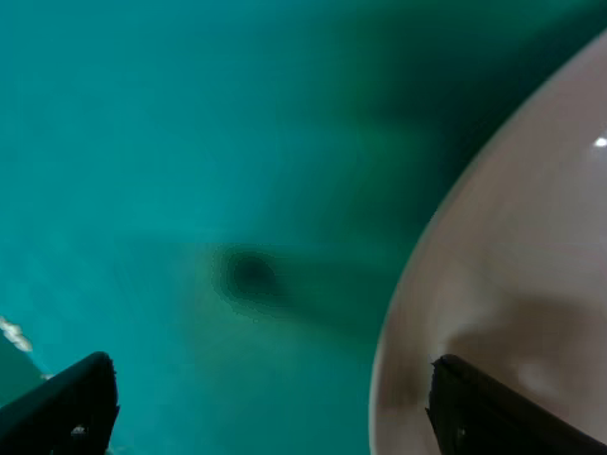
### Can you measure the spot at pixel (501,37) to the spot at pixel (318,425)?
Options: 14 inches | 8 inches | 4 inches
4 inches

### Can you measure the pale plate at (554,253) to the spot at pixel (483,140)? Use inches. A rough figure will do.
1 inch

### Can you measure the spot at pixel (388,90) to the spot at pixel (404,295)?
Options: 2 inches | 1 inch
2 inches

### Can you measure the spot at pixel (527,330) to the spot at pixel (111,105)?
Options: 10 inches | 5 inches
5 inches

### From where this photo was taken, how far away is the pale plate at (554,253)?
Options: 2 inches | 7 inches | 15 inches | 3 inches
3 inches

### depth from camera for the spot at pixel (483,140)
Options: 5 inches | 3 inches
3 inches

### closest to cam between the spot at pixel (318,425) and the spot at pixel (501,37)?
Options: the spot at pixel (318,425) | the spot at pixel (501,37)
the spot at pixel (501,37)

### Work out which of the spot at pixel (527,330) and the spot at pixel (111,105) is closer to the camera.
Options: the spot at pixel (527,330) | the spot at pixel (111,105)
the spot at pixel (527,330)

